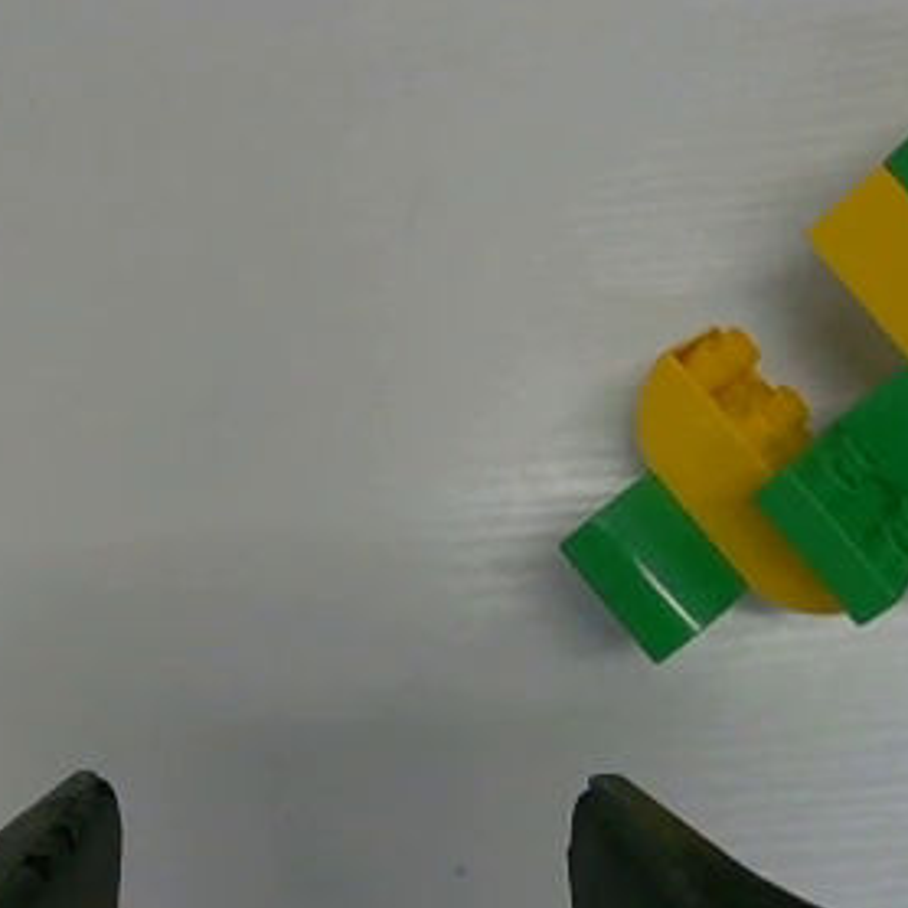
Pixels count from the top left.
Suppose the camera were aimed squarely at the green block seen at (651, 563). Which way, right or left, should it pan to center the green brick seen at (899, 481)? Answer in JSON.

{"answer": "right"}

If the green block seen at (651, 563) were nudged slightly to the left from the camera's view, would the green block seen at (651, 563) and the green brick seen at (899, 481) end up closer together or further apart? Answer in JSON.

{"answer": "further apart"}

